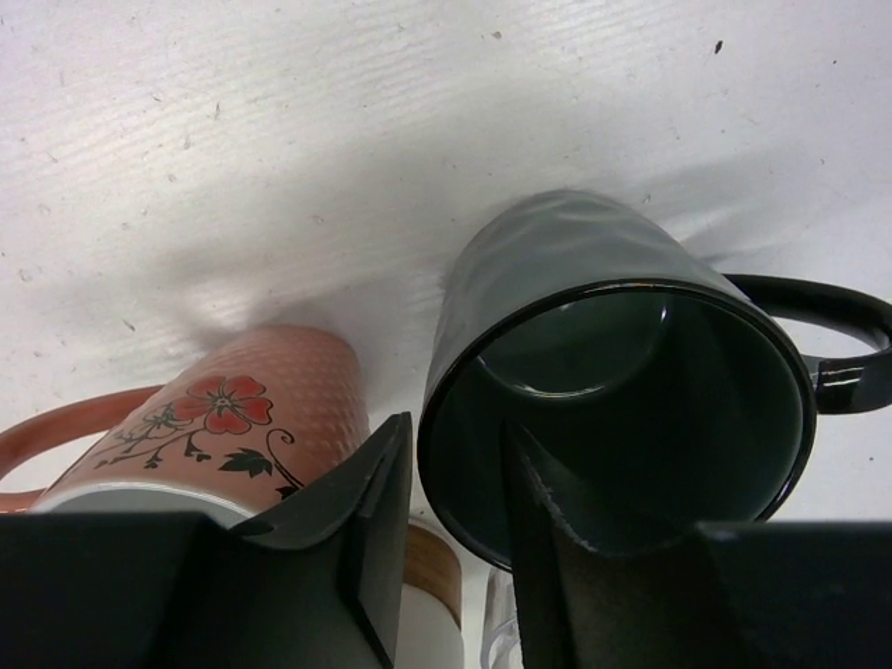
If x-coordinates increased from the right edge toward the left edge, would the dark green mug at [648, 368] have a lower x-coordinate than the tan cup at [265, 414]?
[A] yes
[B] no
A
Tapping the dark green mug at [648, 368] on its left edge sends it which way, away from the centre or toward the centre of the image?
[A] away from the centre
[B] toward the centre
A
